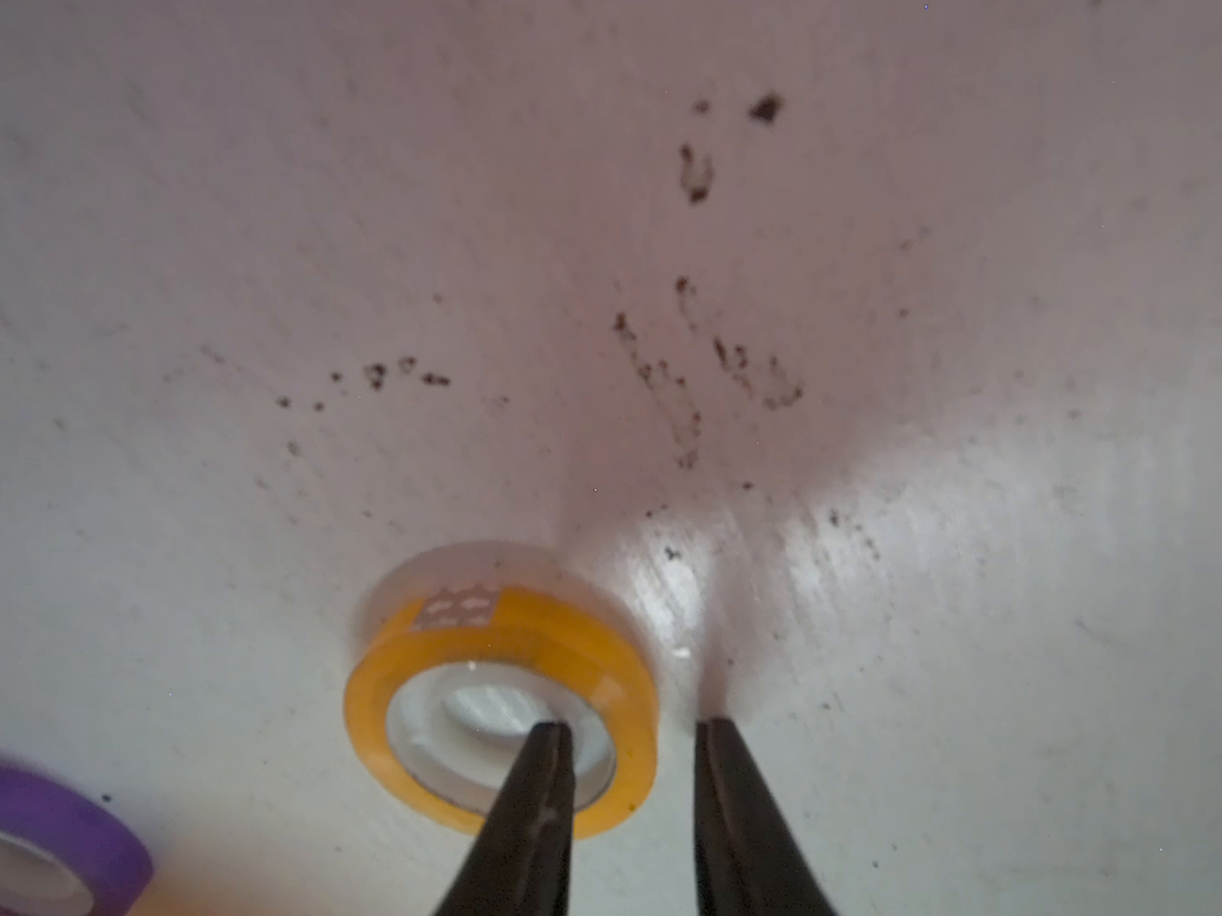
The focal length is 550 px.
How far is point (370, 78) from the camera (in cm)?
5.8
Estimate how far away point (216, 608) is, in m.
0.095
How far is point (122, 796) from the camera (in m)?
0.125
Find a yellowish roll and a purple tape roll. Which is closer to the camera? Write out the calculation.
Yellowish roll: at (473, 639), depth ≈ 8.3 cm
Purple tape roll: at (81, 878), depth ≈ 12.9 cm
Compare the depths: 8.3 < 12.9
Closer: yellowish roll
